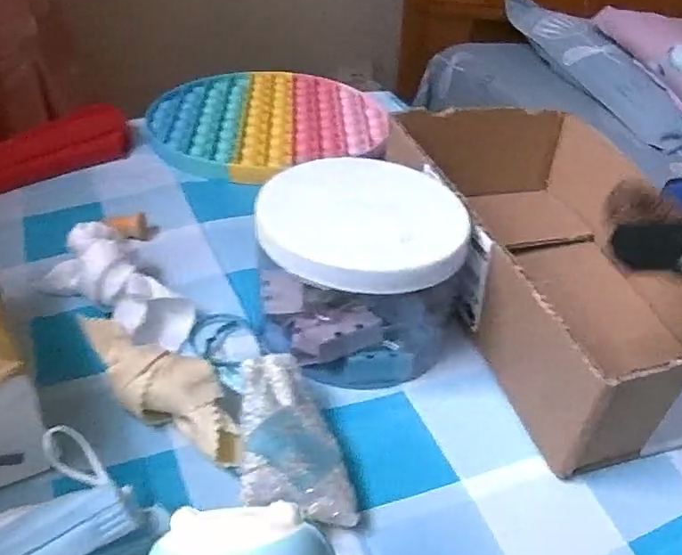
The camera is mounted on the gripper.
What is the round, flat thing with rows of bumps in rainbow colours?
It is a pop-it fidget toy.
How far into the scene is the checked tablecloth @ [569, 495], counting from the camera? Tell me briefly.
I'd say 26.2 cm.
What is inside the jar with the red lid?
The jar's lid is white, not red, and there are purple and blue pieces inside it.
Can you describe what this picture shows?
A table with a blue and white checked cloth holds a clear jar, an open cardboard box, a colourful bubble toy, a face mask and some bundled pieces of fabric, with a bed behind it.
